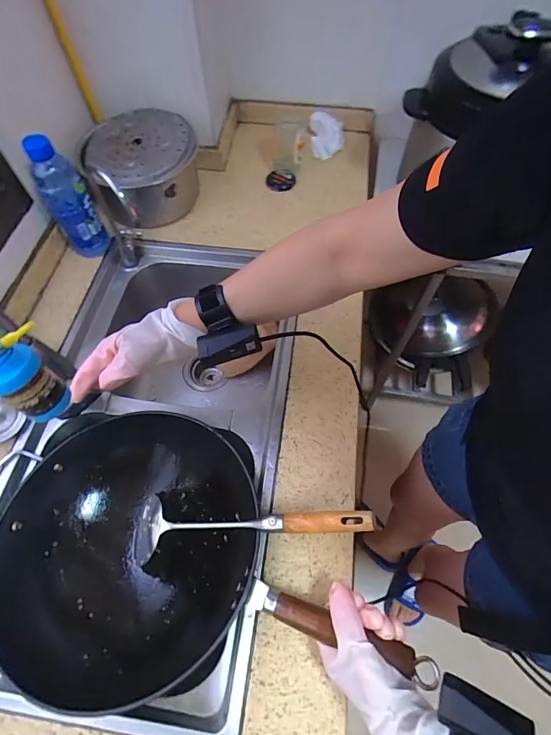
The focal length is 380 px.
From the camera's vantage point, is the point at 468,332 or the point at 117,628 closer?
the point at 117,628

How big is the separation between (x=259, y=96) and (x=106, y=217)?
0.50 metres

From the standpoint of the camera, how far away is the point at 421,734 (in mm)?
328

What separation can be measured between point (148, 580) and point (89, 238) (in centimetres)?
60.7

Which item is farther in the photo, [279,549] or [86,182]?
[86,182]

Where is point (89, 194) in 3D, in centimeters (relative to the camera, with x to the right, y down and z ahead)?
(-33.4, -31.2, 68.3)

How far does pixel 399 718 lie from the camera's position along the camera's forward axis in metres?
0.34

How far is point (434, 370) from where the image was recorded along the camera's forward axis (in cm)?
119.0

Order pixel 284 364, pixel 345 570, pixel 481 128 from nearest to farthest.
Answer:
pixel 481 128, pixel 345 570, pixel 284 364

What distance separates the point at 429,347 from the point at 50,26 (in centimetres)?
115.9

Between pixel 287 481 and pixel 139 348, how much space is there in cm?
27.1

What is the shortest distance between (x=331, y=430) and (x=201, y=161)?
0.69 m

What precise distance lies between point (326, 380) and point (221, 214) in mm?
443

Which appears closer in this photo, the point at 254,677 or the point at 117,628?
the point at 254,677

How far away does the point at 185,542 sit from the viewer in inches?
22.86

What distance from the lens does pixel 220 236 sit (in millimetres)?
786

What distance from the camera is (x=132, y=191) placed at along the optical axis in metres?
0.70

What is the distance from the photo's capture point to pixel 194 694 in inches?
17.19

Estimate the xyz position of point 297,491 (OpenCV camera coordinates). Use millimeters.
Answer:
(31, 173, 531)

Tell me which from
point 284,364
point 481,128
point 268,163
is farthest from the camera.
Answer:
point 268,163

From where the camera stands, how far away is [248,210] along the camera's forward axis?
820 mm

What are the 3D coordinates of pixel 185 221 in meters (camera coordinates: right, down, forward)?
(-0.187, -0.304, 0.793)

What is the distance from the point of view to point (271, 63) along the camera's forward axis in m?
0.73
